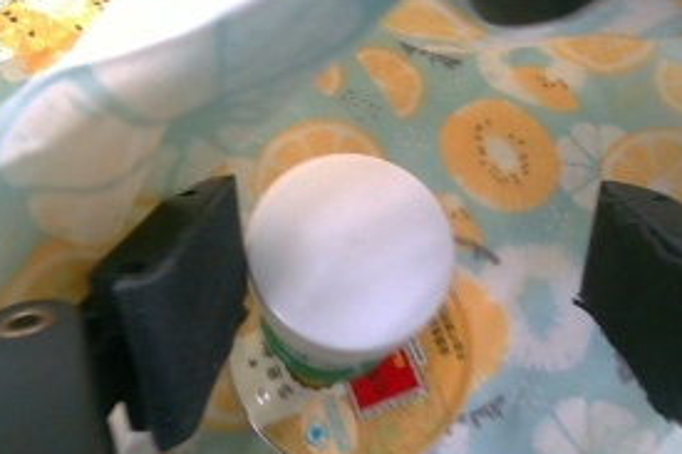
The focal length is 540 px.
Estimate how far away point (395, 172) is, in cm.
10.2
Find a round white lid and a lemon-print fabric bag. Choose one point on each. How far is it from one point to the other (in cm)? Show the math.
Round white lid: pixel (348, 239), depth ~ 10.5 cm
Lemon-print fabric bag: pixel (370, 68), depth ~ 21.2 cm
Difference in the image plane ~ 7.3 cm
Depth difference = 21.2 - 10.5 = 10.7 cm
Distance = sqrt(difference in the image plane**2 + depth difference**2) = sqrt(7.3**2 + 10.7**2) = 13.0 cm
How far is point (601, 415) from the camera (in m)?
0.180
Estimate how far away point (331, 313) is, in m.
0.100
